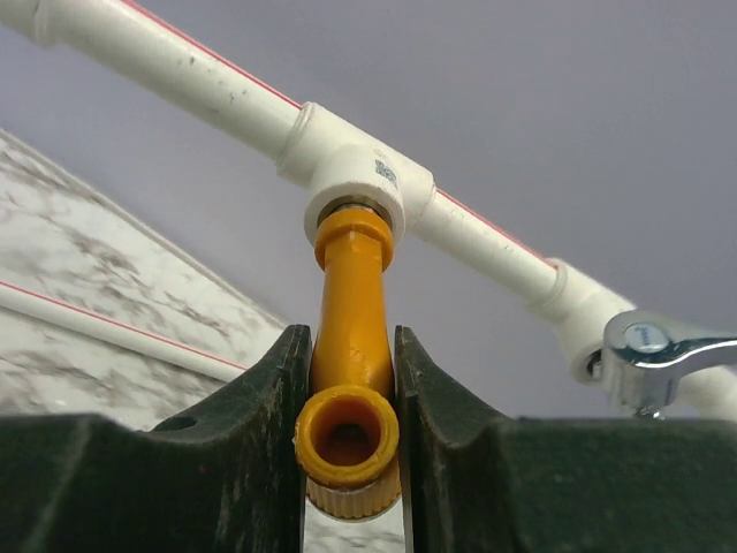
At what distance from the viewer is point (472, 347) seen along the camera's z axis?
2.111 feet

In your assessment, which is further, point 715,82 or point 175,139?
point 175,139

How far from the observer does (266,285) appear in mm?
664

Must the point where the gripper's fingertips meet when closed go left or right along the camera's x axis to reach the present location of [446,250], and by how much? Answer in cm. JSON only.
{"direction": "right", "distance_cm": 4.0}

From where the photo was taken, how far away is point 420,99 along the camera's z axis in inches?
19.94

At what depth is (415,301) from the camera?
627 millimetres

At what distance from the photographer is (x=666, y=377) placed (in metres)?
0.177

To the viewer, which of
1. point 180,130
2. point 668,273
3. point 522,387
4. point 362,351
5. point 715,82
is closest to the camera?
point 362,351

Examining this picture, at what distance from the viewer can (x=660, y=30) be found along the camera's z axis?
0.427 meters

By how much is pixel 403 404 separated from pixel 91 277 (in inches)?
22.40

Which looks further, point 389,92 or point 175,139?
point 175,139

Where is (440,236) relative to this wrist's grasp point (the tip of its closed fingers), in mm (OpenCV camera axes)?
(36, -39, 51)

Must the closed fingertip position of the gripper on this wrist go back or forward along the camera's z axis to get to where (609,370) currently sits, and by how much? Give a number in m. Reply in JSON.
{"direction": "forward", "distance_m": 0.050}

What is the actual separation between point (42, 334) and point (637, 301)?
68.1 centimetres

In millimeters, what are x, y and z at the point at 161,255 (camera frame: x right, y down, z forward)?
(-297, -35, 634)

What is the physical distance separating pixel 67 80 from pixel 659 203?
2.456 feet

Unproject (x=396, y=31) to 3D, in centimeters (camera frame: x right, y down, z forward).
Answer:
(2.6, -26.4, 47.8)

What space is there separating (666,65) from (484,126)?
18.1cm

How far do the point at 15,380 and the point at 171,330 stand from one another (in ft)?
0.547

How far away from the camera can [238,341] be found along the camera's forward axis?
605 millimetres

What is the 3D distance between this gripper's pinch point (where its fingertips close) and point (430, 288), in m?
0.473

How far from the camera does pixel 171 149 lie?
23.56 inches

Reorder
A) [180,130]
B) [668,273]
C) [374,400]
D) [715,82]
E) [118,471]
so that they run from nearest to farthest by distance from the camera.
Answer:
[118,471], [374,400], [715,82], [668,273], [180,130]

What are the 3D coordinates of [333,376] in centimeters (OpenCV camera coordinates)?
(-0.9, 2.3, 10.7)

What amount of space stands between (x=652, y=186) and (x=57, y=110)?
75.9cm

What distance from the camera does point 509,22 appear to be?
1.476 ft

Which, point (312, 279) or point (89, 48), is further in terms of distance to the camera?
point (312, 279)
